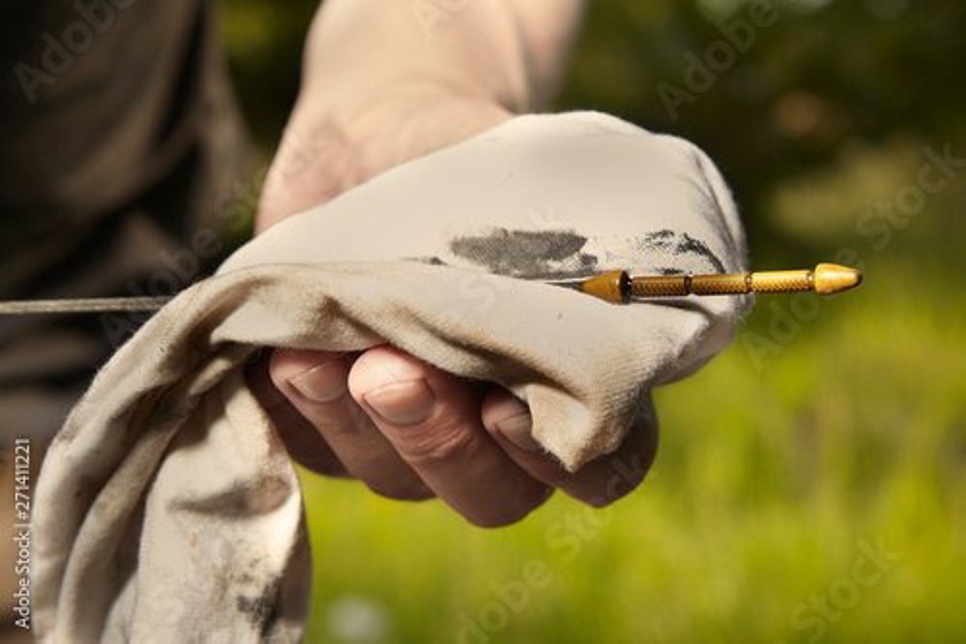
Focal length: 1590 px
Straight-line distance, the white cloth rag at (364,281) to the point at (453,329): 0.020 meters.
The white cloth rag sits 0.293 meters from the camera.
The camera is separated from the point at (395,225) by 0.319 meters.
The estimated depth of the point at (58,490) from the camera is 0.316 meters.
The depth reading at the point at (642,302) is 0.295 meters.
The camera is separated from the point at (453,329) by 0.287 meters.
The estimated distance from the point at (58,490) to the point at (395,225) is 0.085 meters.
